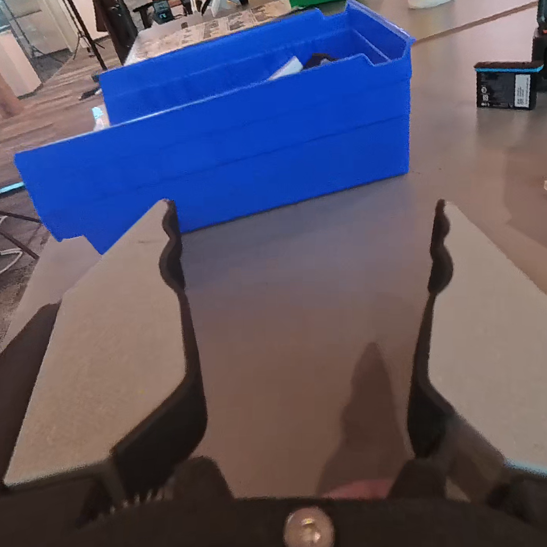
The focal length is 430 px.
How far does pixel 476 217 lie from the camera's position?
0.888 ft

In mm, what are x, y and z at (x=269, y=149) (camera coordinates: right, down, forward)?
(-2, -91, 305)

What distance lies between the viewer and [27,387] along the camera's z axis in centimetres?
7.6

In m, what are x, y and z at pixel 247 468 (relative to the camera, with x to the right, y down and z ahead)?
(-0.010, 0.084, 0.196)

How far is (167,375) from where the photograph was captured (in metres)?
0.076

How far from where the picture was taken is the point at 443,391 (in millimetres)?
70

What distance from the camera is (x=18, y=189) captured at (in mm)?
2900

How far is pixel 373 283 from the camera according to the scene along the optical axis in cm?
25.5

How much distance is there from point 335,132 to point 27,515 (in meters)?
0.284

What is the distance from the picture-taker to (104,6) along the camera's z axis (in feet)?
11.385

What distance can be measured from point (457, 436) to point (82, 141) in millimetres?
293

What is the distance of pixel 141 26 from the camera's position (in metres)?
3.382

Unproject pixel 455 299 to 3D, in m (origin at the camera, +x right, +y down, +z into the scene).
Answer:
(0.039, 0.005, 0.088)

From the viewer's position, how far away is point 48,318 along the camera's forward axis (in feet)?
0.293
